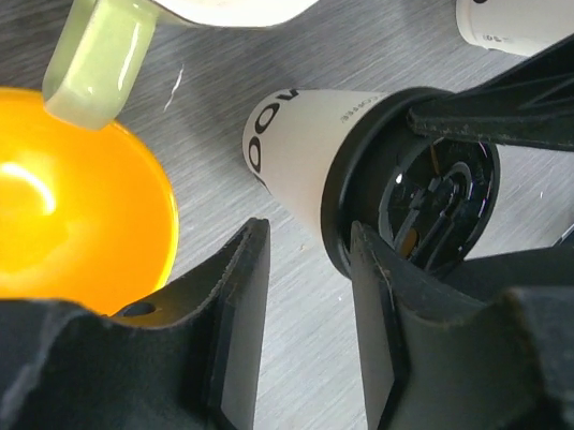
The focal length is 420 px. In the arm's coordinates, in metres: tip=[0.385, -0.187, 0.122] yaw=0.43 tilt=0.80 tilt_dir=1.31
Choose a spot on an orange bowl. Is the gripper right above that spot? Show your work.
Orange bowl: pixel (48, 206)
Spot straight below the gripper: (203, 161)
Gap right in the picture ≈ -0.076 m
Gap up in the picture ≈ -0.003 m
Picture right, in the arm's axes = (cos(yaw), sin(yaw)) = (cos(0.43), sin(0.43)) = (0.909, 0.417)
Picture up, in the arm's axes = (-sin(yaw), cos(yaw)) = (-0.417, 0.909)
Move = gap right × picture right + gap up × picture up = -0.076 × (0.909, 0.417) + (-0.003) × (-0.417, 0.909) = (-0.068, -0.034) m
Goal = tip + move = (0.385, -0.187) + (-0.068, -0.034) = (0.317, -0.221) m
Distance to move = √((-0.068)² + (-0.034)²) = 0.076 m
Lined up (within 0.02 m)? 0.076 ≥ 0.02, so no
